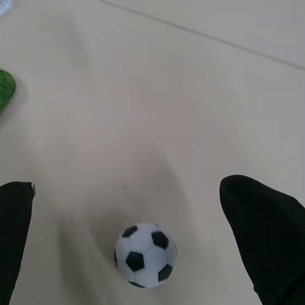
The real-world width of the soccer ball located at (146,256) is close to 1 inch.
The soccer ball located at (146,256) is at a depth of 4 inches.
